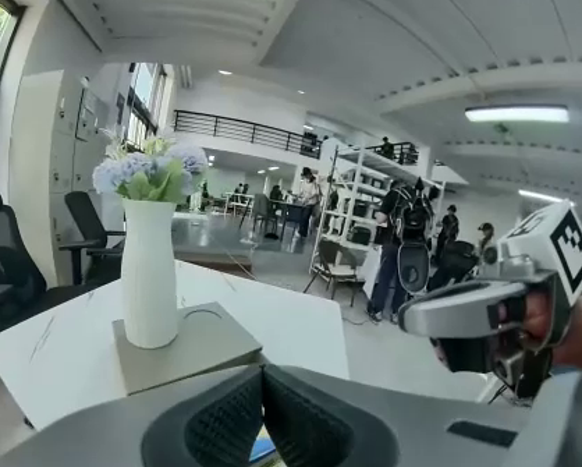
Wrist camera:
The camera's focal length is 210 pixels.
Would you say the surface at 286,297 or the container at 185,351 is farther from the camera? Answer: the surface at 286,297
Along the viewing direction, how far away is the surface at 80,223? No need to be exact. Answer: around 90 cm
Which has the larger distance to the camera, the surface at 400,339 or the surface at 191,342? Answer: the surface at 400,339
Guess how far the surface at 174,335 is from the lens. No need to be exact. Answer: around 30 cm
